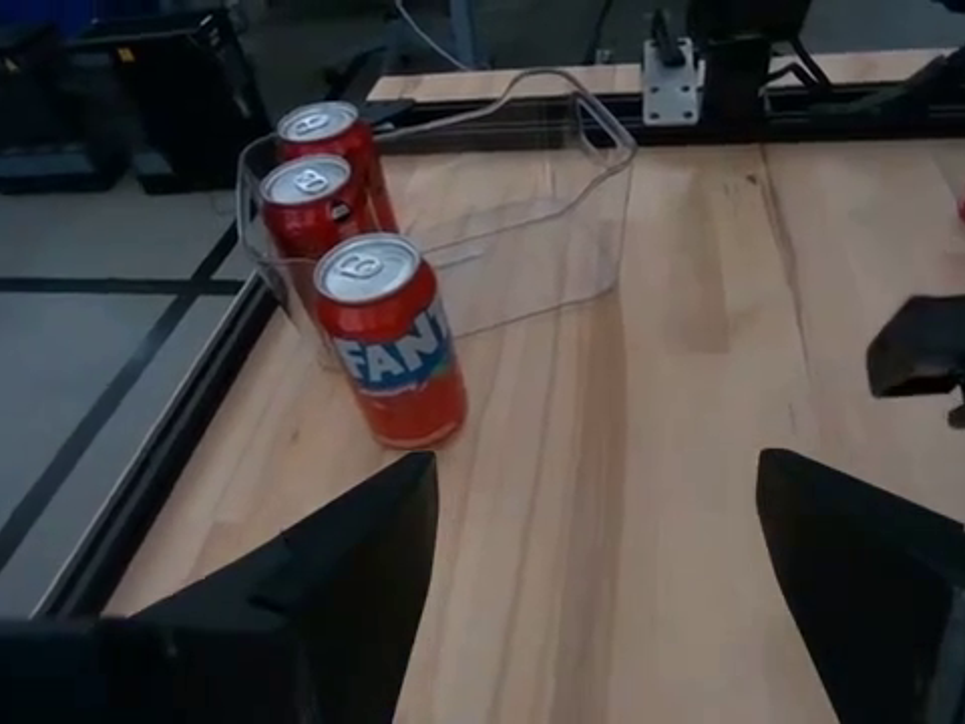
Prompt: Is the red can at (x=322, y=127) right of the gripper or left of it?
Response: left

Prompt: Where is the red can at (x=322, y=127) vertically relative to where my hand is pointing, in the wrist camera image? [cm]
Response: 5.9 centimeters up

Prompt: In the direction the fingers point, how far is the red can at (x=322, y=127) ahead of the jaws? [cm]
Response: 36.1 centimeters

